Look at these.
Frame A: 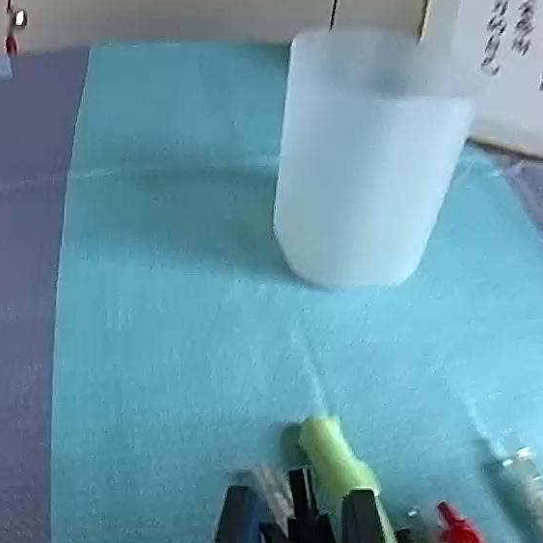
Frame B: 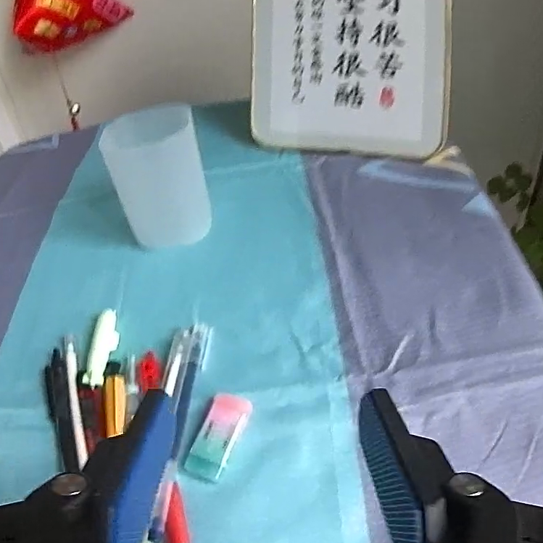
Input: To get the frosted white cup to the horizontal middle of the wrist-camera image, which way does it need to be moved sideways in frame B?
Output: right
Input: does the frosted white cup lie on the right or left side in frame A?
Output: right
